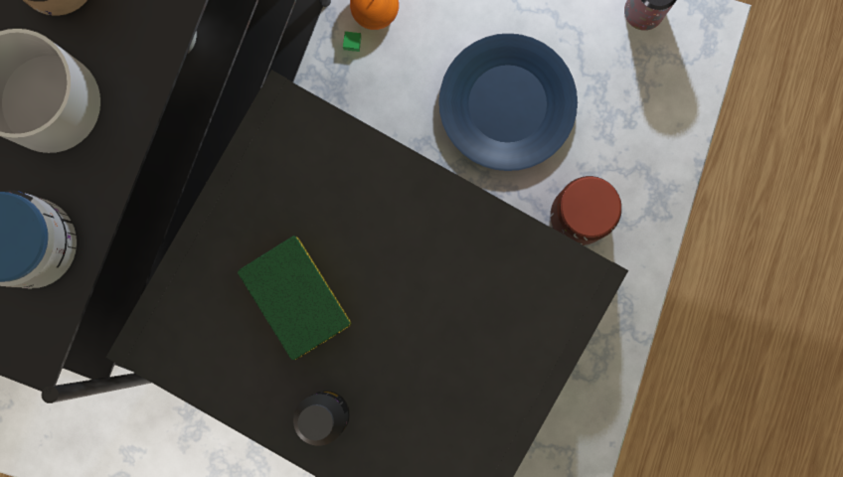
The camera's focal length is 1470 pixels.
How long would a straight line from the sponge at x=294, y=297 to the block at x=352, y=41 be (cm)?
63
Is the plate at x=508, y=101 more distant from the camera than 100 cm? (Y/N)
Y
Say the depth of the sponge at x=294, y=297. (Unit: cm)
136
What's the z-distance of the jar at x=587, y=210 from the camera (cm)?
178
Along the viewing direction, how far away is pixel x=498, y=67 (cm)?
192
